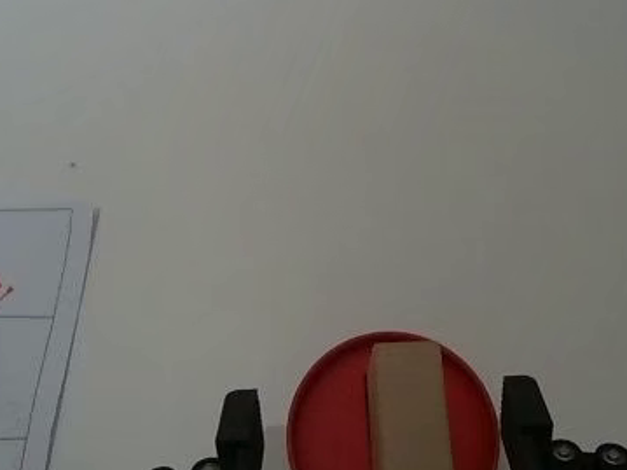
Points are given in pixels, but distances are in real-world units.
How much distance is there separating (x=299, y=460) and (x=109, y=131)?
0.484ft

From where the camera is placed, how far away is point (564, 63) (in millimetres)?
291

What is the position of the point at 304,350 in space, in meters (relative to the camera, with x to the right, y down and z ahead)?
(-0.003, 0.039, 0.232)

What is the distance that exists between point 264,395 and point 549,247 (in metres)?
0.12

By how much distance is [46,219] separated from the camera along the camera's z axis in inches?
10.08

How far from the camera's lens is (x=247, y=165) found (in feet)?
0.88

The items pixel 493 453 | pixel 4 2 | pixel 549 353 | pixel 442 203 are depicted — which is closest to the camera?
pixel 493 453

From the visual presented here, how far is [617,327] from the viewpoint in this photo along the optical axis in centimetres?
23.5

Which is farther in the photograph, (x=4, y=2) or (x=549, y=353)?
(x=4, y=2)

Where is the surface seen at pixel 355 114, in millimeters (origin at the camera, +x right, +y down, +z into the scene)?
(17, -49, 278)

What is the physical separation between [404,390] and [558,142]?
0.441ft

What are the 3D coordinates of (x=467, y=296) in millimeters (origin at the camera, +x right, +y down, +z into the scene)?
(55, 22, 241)

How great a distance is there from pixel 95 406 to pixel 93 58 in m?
0.15

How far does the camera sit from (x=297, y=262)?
247 millimetres

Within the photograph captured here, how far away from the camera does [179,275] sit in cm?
24.6

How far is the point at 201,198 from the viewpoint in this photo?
26.0cm

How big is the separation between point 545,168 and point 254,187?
114 millimetres

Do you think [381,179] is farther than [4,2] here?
No

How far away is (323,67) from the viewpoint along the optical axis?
0.29 meters

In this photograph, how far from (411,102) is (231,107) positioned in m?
0.07

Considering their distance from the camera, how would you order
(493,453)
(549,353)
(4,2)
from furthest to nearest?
1. (4,2)
2. (549,353)
3. (493,453)

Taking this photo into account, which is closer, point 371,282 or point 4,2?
point 371,282

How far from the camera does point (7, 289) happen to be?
0.24 metres
